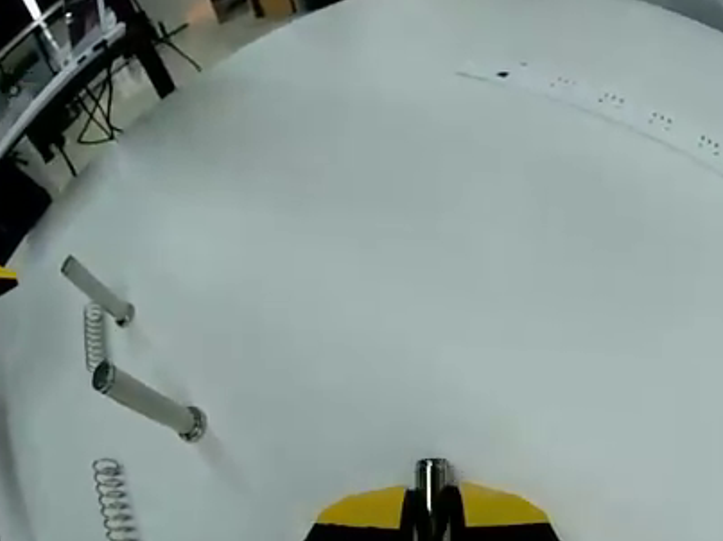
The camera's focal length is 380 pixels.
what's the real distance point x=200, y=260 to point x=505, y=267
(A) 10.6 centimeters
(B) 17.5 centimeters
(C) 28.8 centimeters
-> B
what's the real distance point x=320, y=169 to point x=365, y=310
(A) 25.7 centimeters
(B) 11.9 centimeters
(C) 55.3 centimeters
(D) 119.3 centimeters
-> B
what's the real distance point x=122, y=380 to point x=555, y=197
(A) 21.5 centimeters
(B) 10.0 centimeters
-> A
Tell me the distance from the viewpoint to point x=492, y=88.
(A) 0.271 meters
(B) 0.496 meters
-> A
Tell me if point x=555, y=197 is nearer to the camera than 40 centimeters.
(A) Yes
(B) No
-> A
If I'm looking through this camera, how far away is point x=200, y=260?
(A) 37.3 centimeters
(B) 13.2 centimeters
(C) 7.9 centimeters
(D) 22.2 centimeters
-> D
